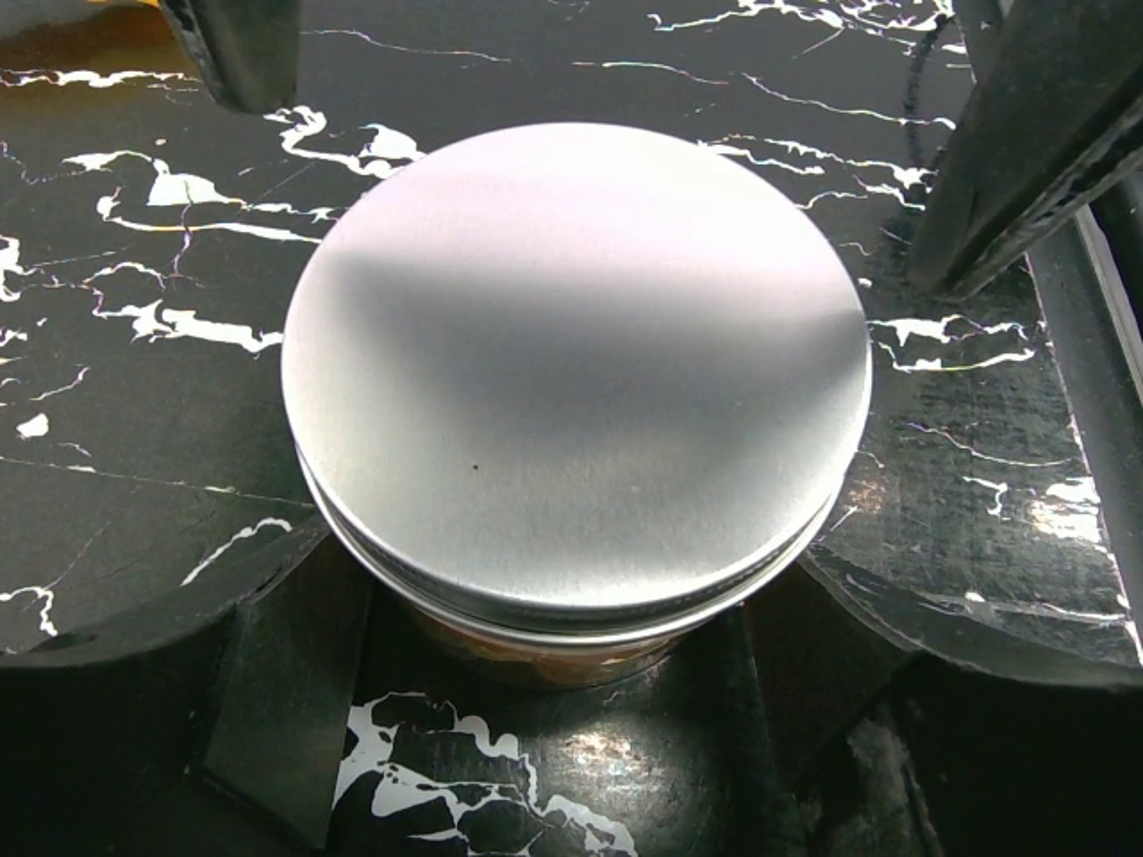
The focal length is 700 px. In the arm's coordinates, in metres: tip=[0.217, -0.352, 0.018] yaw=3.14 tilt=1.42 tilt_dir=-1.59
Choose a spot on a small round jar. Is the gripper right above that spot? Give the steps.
Small round jar: pixel (577, 347)
Spot straight below the gripper: (565, 525)
Error right in the image ≈ -0.002 m
Error up in the image ≈ -0.002 m
Image right, in the arm's axes = (cos(yaw), sin(yaw)) = (cos(3.14), sin(3.14)) = (-1.000, 0.002)
Image up, in the arm's axes = (-sin(yaw), cos(yaw)) = (-0.002, -1.000)
Move = error right · image right + error up · image up = -0.002 · (-1.000, 0.002) + (-0.002) · (-0.002, -1.000) = (0.002, 0.002) m
Target = tip + move = (0.217, -0.352) + (0.002, 0.002) = (0.219, -0.350) m
Length of the move = √(0.002² + 0.002²) = 0.003 m
Lined up (within 0.02 m)? 0.003 < 0.02, so yes
